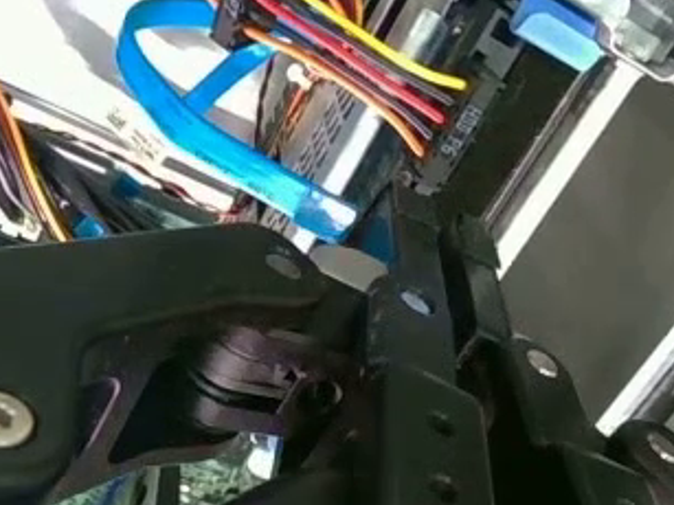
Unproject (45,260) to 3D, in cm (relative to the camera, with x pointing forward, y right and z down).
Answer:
(9.4, -3.1, 0.1)

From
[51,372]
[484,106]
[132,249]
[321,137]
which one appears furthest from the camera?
[321,137]

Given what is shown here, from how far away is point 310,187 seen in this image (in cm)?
18.0

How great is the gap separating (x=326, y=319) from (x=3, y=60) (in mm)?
241

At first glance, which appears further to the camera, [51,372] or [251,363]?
[251,363]

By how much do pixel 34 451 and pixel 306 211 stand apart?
0.370ft

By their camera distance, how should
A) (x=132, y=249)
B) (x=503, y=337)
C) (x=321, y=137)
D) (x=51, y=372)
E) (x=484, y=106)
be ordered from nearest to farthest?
(x=51, y=372)
(x=132, y=249)
(x=503, y=337)
(x=484, y=106)
(x=321, y=137)

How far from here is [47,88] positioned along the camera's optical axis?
32.0 cm

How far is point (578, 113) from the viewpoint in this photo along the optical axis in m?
0.177

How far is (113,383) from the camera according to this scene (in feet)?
0.310

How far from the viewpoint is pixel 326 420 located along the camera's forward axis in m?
0.117

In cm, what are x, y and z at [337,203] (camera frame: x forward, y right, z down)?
(18.2, 0.0, -1.0)

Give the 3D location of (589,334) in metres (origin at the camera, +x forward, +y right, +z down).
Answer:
(0.248, 0.073, 0.024)

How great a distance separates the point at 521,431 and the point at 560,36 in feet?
0.265

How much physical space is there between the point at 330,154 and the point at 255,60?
83 mm

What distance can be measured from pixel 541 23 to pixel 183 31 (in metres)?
0.184

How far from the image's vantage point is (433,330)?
116 millimetres

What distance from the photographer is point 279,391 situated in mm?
116

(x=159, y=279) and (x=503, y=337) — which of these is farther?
(x=503, y=337)

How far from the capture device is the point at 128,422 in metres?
0.107

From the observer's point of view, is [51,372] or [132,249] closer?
[51,372]

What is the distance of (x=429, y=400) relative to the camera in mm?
96
